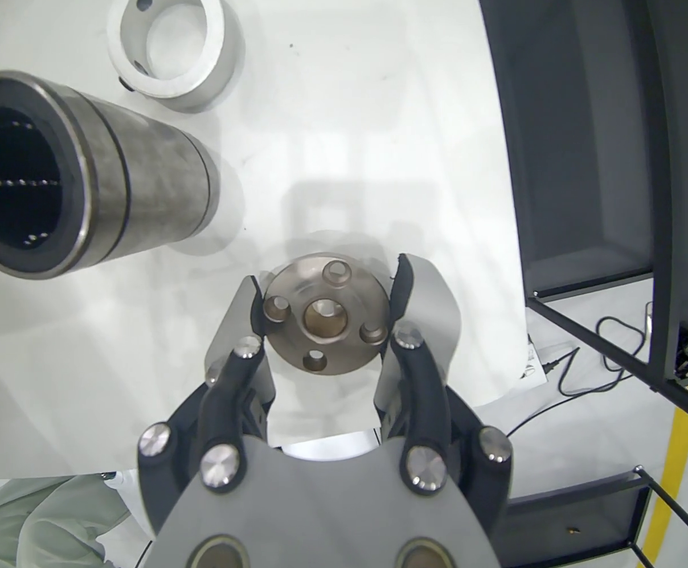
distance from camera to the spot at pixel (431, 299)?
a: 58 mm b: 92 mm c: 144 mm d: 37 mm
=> b
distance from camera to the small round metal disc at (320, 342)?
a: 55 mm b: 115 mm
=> b
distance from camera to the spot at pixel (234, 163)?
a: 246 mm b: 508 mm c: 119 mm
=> c
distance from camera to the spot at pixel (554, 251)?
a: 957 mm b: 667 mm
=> b
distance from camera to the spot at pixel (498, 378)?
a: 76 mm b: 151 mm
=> b
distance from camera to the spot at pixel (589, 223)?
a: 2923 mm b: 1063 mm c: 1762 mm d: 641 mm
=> d
